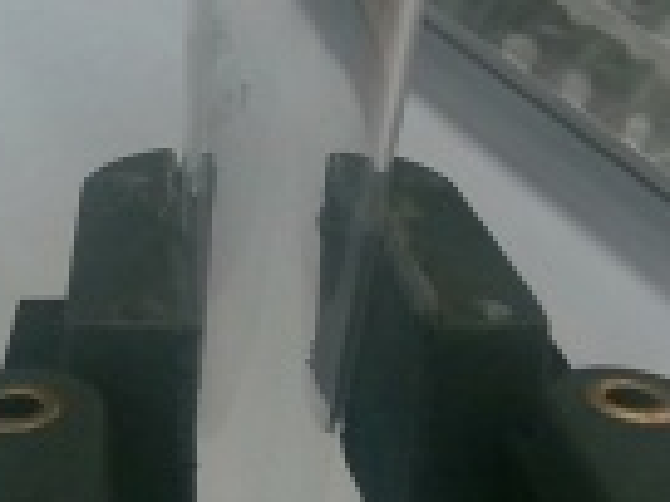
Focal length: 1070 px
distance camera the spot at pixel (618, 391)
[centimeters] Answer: ~7.9 cm
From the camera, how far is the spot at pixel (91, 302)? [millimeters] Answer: ~79 mm
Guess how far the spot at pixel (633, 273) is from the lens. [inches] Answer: ~10.0 in
